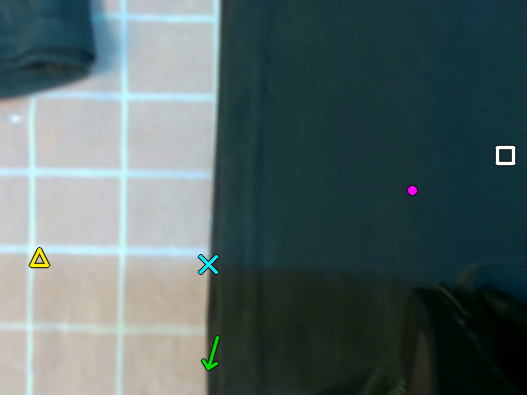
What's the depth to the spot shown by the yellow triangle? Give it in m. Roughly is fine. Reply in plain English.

The spot shown by the yellow triangle appears at a camera distance of 0.25 metres.

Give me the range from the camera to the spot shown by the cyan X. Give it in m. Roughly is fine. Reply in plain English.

From where the picture was taken, the spot shown by the cyan X is about 0.25 metres away.

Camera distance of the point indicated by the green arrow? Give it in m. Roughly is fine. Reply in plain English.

Measured from the camera, the point indicated by the green arrow is 0.25 metres away.

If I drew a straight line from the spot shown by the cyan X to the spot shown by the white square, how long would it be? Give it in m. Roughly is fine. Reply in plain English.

From the spot shown by the cyan X to the spot shown by the white square it is 0.15 metres.

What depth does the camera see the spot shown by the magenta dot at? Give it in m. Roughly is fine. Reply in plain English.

The camera's distance to the spot shown by the magenta dot comes out to 0.24 metres.

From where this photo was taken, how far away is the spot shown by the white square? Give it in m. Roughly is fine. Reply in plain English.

The distance between the lens and the spot shown by the white square is 0.24 metres.

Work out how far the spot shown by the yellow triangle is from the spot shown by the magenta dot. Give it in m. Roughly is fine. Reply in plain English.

The straight-line distance between the spot shown by the yellow triangle and the spot shown by the magenta dot is 0.19 metres.

